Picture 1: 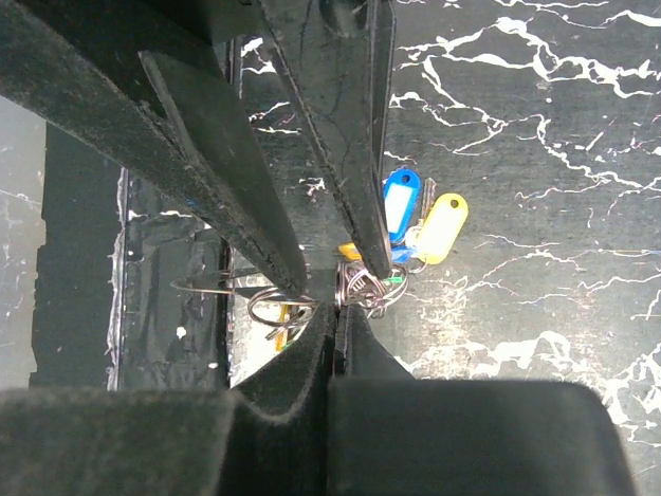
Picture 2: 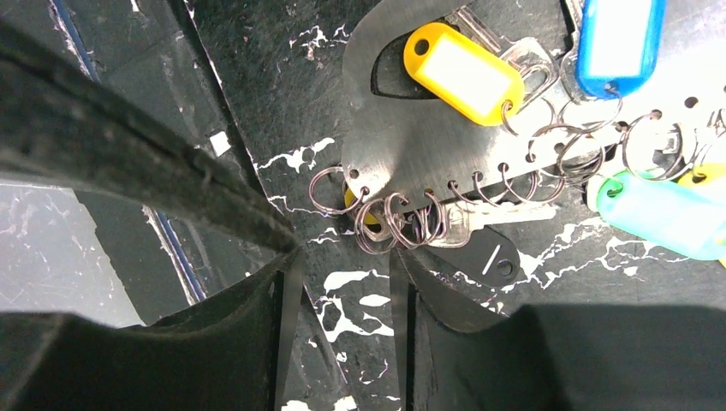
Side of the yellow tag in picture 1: right.
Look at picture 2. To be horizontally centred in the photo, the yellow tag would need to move left.
